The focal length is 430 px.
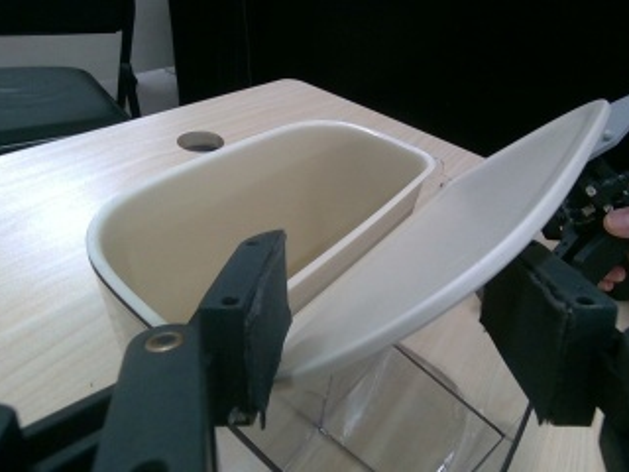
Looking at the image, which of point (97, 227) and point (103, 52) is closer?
point (97, 227)

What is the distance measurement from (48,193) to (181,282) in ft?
0.822

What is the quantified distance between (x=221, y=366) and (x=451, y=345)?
0.257m

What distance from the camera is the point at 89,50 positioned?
5.122ft

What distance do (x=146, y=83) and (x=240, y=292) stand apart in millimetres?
2067

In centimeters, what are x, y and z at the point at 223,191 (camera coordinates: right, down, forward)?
(-4.2, -2.0, 19.9)

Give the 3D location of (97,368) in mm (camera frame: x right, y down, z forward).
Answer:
(-126, 77, 256)

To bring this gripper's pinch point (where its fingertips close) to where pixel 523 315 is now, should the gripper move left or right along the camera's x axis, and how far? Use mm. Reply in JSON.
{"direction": "right", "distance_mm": 24}

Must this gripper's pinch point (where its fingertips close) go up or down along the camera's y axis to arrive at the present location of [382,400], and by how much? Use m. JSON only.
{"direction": "down", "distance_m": 0.094}

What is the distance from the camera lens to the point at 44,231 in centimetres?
34.1

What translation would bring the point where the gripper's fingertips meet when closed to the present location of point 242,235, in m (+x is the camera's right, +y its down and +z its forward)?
(-0.054, -0.007, 0.109)

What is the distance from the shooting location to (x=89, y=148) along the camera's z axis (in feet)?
1.462

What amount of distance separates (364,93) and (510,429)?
856 mm

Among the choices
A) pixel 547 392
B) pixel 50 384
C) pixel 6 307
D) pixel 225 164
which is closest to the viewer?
pixel 547 392

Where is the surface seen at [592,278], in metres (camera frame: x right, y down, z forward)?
(0.199, 0.030, 0.289)

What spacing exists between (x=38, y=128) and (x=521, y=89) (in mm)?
992

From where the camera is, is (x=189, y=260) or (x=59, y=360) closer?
(x=189, y=260)

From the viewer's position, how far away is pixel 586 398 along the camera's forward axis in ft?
0.234

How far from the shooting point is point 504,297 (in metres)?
0.089

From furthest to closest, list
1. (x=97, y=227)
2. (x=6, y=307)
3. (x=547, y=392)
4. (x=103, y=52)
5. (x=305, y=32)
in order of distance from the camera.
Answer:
(x=103, y=52) → (x=305, y=32) → (x=6, y=307) → (x=97, y=227) → (x=547, y=392)

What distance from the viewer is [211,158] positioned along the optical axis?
7.41 inches

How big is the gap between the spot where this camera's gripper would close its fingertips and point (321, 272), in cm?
3.2

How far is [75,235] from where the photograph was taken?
0.343m

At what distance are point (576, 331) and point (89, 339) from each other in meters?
0.276

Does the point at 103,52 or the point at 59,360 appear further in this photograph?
the point at 103,52

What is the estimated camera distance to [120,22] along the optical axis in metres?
0.948

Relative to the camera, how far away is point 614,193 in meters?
0.274
